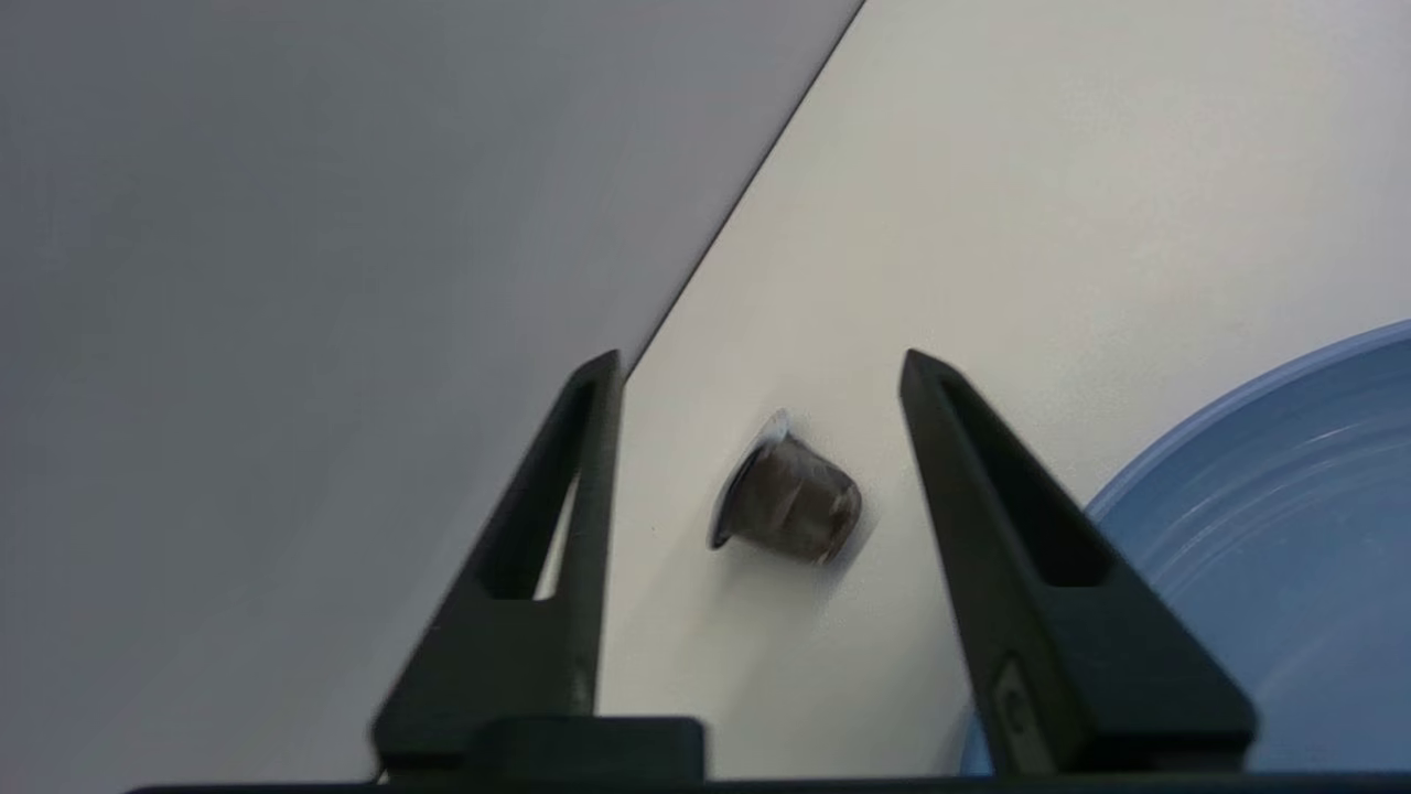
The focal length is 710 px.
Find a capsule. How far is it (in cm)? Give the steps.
Location: (788, 501)
Endpoints: (734, 476), (839, 553)
Span in the image = sqrt((839 - 734)^2 + (553 - 476)^2) = 130 px
Real span ≈ 2.9 cm
Depth = focal length * real span / span in the image = 710 * 2.9 / 130 = 15.8 cm
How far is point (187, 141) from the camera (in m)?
0.126
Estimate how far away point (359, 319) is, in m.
0.156
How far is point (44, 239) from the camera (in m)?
0.119
